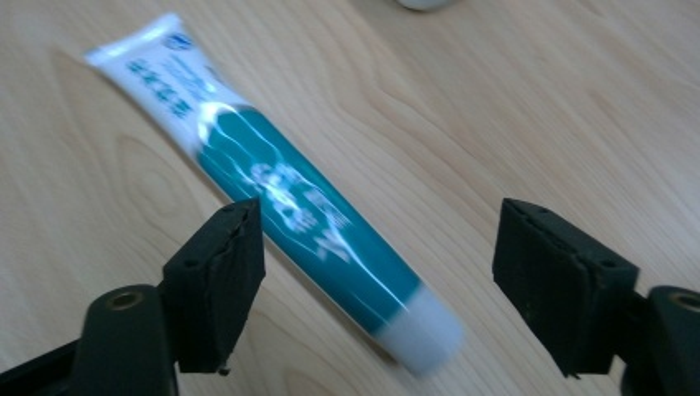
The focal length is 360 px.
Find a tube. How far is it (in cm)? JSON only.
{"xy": [288, 205], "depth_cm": 14.1}
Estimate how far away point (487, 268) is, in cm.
16.9
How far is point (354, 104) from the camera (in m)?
0.185
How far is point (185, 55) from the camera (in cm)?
16.2
